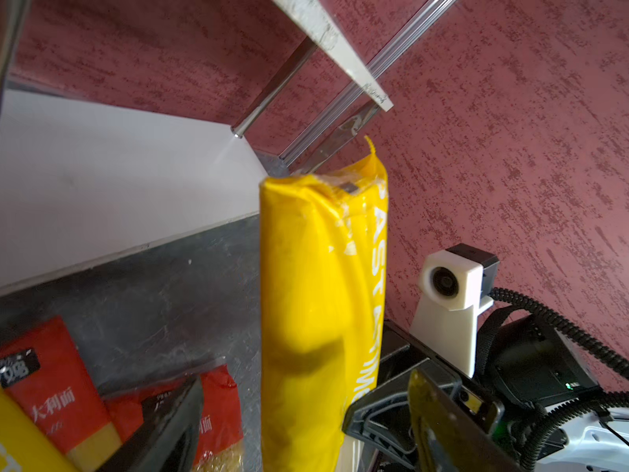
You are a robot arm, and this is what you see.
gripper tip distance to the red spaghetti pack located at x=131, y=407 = 25 cm
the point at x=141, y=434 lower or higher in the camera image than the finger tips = lower
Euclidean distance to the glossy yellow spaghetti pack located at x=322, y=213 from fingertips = 6 cm
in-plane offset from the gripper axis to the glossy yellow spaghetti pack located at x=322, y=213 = right 1 cm, up 6 cm
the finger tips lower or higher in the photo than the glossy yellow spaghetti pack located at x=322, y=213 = lower
